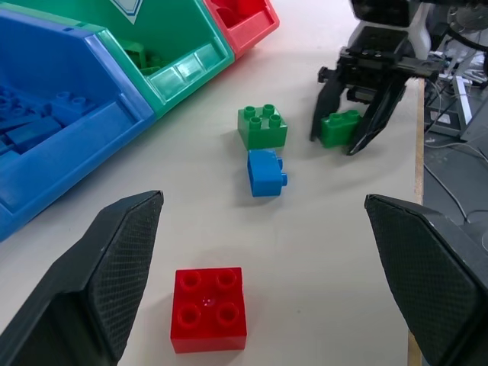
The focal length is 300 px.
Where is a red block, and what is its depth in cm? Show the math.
Location: (209, 309)
Edges: (204, 269), (209, 351)
Size in the image = √((209 − 204)² + (351 − 269)²) = 82 px
Physical size ≈ 3.5 cm
Depth = focal length × physical size ÷ size in the image = 300 × 3.5 ÷ 82 = 12.8 cm
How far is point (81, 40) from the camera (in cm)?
18.8
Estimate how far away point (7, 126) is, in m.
0.219
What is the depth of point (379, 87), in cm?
25.5
